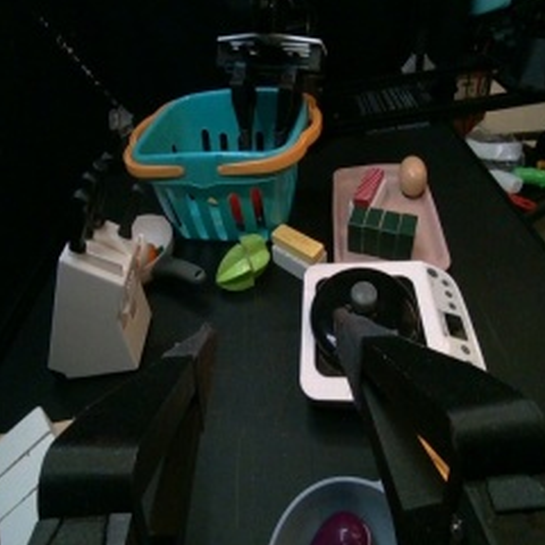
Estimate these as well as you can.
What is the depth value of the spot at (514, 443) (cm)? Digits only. 7.2
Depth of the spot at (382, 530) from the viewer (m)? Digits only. 0.283
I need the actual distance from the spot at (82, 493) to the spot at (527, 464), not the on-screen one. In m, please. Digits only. 0.089
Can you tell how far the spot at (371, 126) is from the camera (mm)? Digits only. 780
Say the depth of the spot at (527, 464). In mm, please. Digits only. 72
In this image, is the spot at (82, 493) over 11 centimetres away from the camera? no
